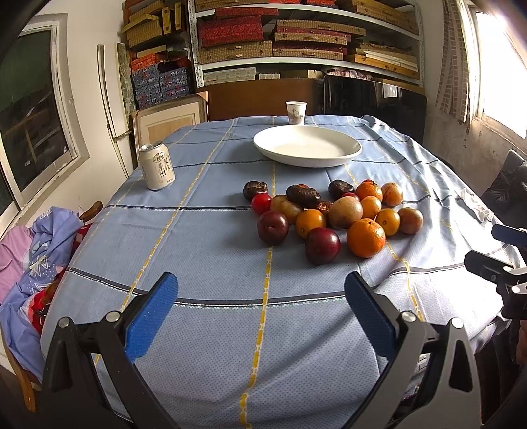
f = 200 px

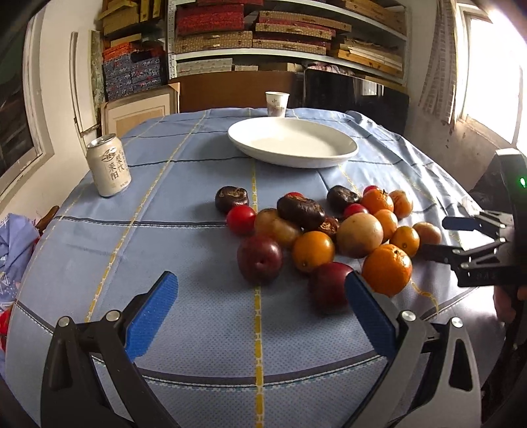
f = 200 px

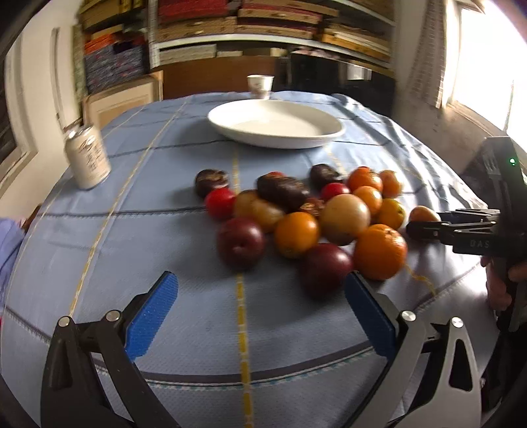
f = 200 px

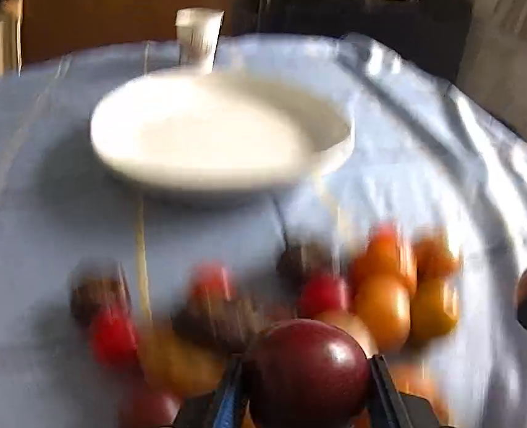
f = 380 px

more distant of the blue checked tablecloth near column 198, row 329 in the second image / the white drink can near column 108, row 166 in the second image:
the white drink can
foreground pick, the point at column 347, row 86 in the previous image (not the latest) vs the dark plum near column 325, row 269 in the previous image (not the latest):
the dark plum near column 325, row 269 in the previous image (not the latest)
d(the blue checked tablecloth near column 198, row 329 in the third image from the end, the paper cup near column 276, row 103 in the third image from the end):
60.8 centimetres
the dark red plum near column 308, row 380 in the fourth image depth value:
9.6 centimetres
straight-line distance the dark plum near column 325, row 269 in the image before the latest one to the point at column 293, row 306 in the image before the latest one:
3.7 centimetres
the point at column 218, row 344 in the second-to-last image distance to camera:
11.1 centimetres
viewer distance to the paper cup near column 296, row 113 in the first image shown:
62.7 centimetres
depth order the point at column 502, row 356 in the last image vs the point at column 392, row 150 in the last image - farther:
the point at column 392, row 150 in the last image
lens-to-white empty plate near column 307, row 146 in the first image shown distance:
49.3 centimetres
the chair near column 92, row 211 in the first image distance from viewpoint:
50.5 centimetres
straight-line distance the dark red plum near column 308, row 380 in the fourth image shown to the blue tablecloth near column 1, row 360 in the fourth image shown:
19.9 centimetres
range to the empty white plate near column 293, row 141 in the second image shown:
42.3 centimetres
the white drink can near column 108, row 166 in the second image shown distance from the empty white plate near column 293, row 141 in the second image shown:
36.6 centimetres
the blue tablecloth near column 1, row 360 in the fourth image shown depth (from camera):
18.1 centimetres
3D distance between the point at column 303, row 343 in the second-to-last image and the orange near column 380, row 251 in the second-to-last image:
8.5 centimetres
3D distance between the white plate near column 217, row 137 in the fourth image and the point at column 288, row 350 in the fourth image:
31.6 centimetres
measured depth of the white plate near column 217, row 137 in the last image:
38.9 centimetres
